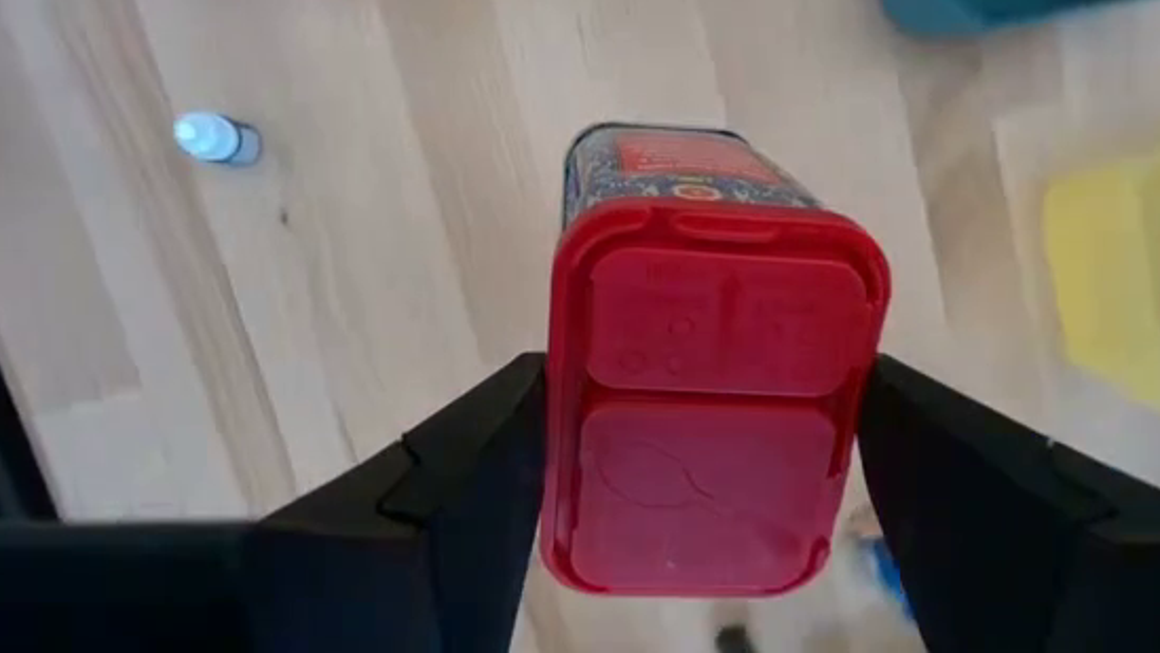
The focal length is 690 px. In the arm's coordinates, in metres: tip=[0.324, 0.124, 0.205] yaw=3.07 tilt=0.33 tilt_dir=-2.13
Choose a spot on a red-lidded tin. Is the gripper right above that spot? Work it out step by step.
Red-lidded tin: at (723, 284)
Spot straight below the gripper: (710, 386)
Gap right in the image ≈ -0.002 m
Gap up in the image ≈ 0.018 m
Image right, in the arm's axes = (cos(yaw), sin(yaw)) = (cos(3.07), sin(3.07)) = (-0.997, 0.072)
Image up, in the arm's axes = (-sin(yaw), cos(yaw)) = (-0.072, -0.997)
Move = gap right × image right + gap up × image up = -0.002 × (-0.997, 0.072) + 0.018 × (-0.072, -0.997) = (0.001, -0.018) m
Goal = tip + move = (0.324, 0.124) + (0.001, -0.018) = (0.325, 0.106) m
Distance to move = √(0.001² + (-0.018)²) = 0.018 m
Lined up (within 0.02 m)? 0.018 < 0.02, so yes
